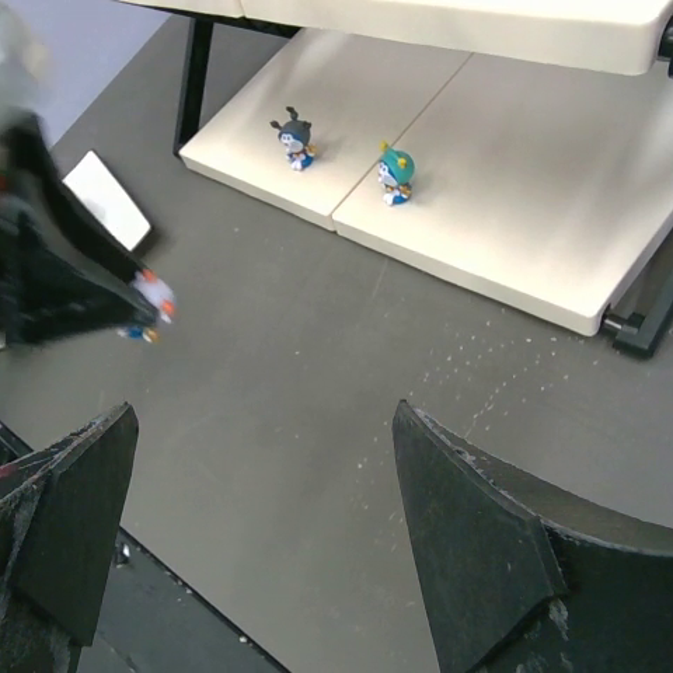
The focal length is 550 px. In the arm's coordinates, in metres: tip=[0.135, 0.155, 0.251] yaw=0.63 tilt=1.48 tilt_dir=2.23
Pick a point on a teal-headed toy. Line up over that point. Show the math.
Teal-headed toy: pixel (397, 164)
Where the gripper would land: (413, 581)
Gap right in the picture ≈ 0.042 m (measured in the arm's xy plane; from this camera angle, the point appears left of the landing spot)
Gap up in the picture ≈ 0.286 m
Picture right, in the arm's axes = (cos(yaw), sin(yaw)) = (cos(0.63), sin(0.63)) = (0.808, 0.589)
Picture up, in the arm's axes = (-sin(yaw), cos(yaw)) = (-0.589, 0.808)
Move = gap right · picture right + gap up · picture up = 0.042 · (0.808, 0.589) + 0.286 · (-0.589, 0.808) = (-0.135, 0.256) m
Target = tip + move = (0.135, 0.155) + (-0.135, 0.256) = (0.000, 0.411) m
Distance to move = √((-0.135)² + 0.256²) = 0.289 m
Lined up to begin with (within 0.02 m)? 0.289 ≥ 0.02, so no
